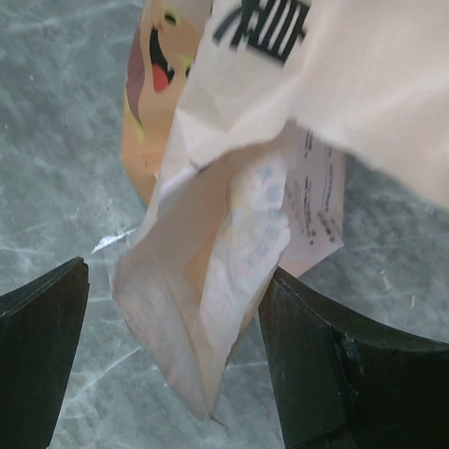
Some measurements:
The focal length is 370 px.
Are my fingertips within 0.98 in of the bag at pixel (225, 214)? no
